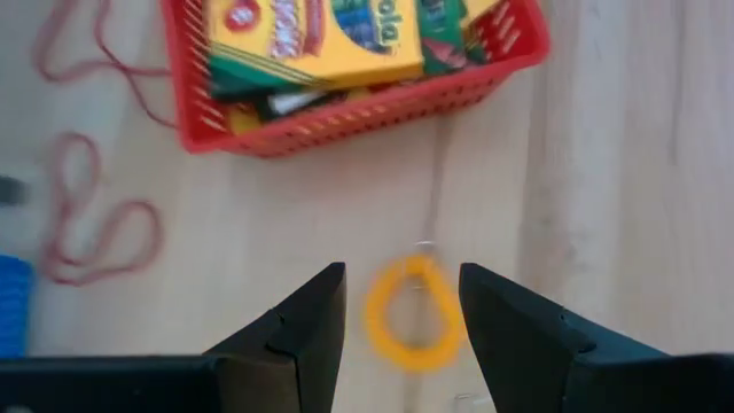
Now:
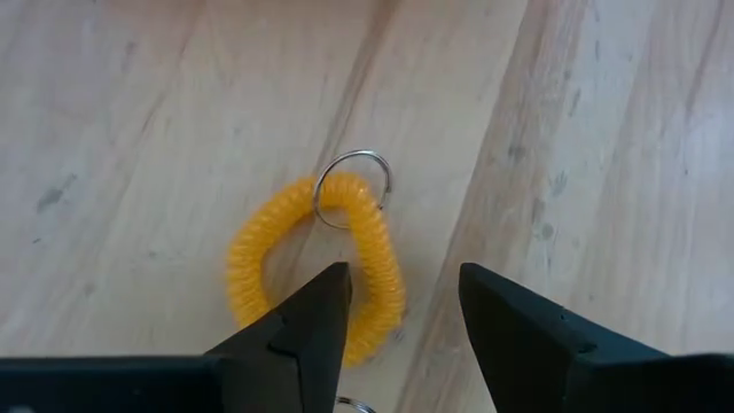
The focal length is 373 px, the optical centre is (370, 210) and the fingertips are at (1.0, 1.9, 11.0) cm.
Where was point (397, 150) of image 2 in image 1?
[467, 238]
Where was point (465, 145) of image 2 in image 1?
[510, 224]
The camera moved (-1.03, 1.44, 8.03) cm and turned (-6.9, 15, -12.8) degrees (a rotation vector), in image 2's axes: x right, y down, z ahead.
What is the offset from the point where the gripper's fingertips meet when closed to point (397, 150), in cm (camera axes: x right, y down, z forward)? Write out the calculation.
In image 1: (467, 238)
Lens distortion: small
Without the rotation = (467, 238) rotated by (6.9, -15, 12.8) degrees = (364, 202)
Disparity in y = 202 − 150 = 52 px
Pixels from centre = 202 − 210 = -8 px
Depth = (focal length × move down − pixels from centre × move ahead) / disparity = (373 × 1.44 − (-8) × 8.03) / 52 = (537.12 − (-64.24)) / 52 = 601.36 / 52 = 11.6 cm
Right of the camera = (x − centre x) × depth / focal length = (397 − 370) × 11.6 / 373 = 0.8 cm
Down from the camera = (y − centre y) × depth / focal length = (150 − 210) × 11.6 / 373 = -1.9 cm
Offset = (right, down, depth) − fingertips = (0.8, -1.9, 11.6) − (1.0, 1.9, 11.0) = (-0.2, -3.8, 0.6) cm
Would the fingertips close on that exact spot? no
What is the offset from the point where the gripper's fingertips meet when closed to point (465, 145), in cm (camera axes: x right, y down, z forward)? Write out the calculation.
In image 1: (510, 224)
Lens distortion: small
Without the rotation = (510, 224) rotated by (6.9, -15, 12.8) degrees = (406, 198)
Disparity in x = 406 − 465 = -59 px
Pixels from centre = 406 − 370 = 36 px
Depth = (focal length × move right − pixels from centre × move ahead) / disparity = (373 × (-1.03) − 36 × 8.03) / (-59) = (-384.19 − 289.08) / (-59) = -673.27 / (-59) = 11.4 cm
Right of the camera = (x − centre x) × depth / focal length = (465 − 370) × 11.4 / 373 = 2.9 cm
Down from the camera = (y − centre y) × depth / focal length = (145 − 210) × 11.4 / 373 = -2.0 cm
Offset = (right, down, depth) − fingertips = (2.9, -2.0, 11.4) − (1.0, 1.9, 11.0) = (1.9, -3.9, 0.4) cm
Would the fingertips close on that exact spot? no
